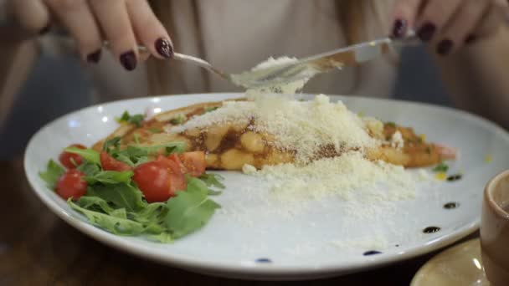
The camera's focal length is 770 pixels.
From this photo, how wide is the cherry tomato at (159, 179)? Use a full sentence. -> A grasp on the cherry tomato at (159, 179) requires a jaw opening of about 1.2 in.
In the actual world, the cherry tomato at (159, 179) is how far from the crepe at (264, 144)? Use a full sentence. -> Measured point to point, the cherry tomato at (159, 179) and the crepe at (264, 144) are 3.3 in apart.
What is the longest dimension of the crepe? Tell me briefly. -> The longest visible dimension of the crepe is 8.9 in.
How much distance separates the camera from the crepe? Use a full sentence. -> The camera sees the crepe at a depth of 19.0 in.
